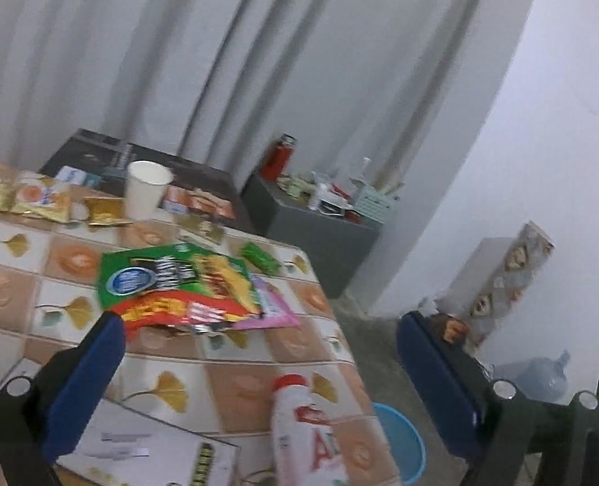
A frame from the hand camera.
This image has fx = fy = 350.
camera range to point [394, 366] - 54.1 inches
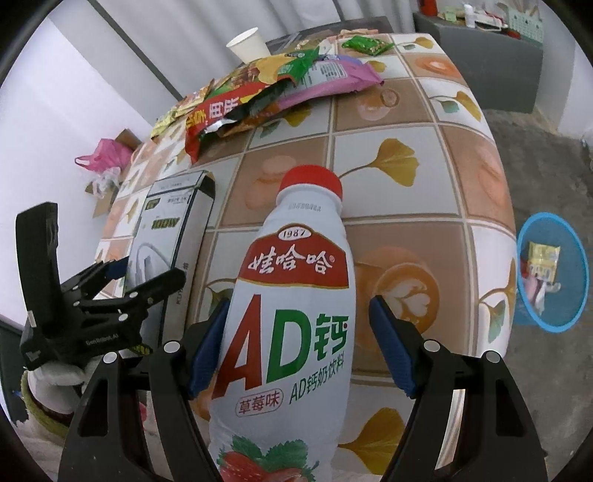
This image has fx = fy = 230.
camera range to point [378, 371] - 4.2 inches
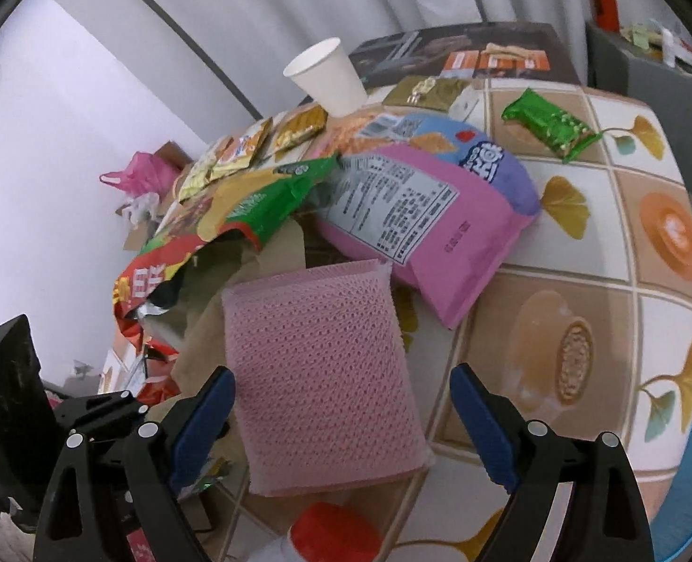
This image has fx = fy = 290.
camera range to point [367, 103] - 11.3 inches
